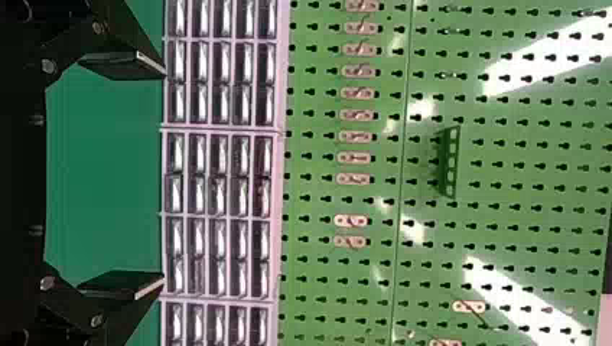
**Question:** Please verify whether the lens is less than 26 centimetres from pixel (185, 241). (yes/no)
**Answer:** No

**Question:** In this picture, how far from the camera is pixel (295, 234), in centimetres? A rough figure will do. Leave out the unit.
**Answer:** 74

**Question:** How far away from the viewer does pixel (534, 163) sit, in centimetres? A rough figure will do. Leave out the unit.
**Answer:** 72

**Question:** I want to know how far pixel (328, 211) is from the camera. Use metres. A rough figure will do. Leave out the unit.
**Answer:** 0.74

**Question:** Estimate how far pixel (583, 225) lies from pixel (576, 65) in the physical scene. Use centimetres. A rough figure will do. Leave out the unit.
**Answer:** 37

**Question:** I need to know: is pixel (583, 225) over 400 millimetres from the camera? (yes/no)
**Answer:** Yes

